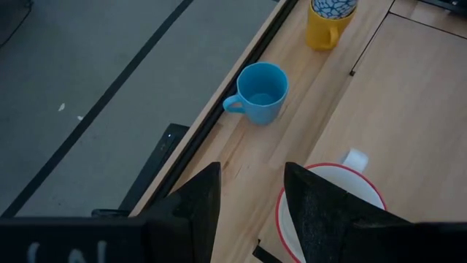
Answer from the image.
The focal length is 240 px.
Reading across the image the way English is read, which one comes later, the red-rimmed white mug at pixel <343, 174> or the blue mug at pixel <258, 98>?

the red-rimmed white mug

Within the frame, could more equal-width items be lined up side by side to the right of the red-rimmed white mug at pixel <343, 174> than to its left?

no

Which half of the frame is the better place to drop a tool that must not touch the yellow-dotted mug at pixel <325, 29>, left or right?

left

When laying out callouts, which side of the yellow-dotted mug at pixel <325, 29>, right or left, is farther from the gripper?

right

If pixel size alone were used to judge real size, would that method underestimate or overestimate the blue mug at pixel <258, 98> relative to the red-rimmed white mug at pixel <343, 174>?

underestimate

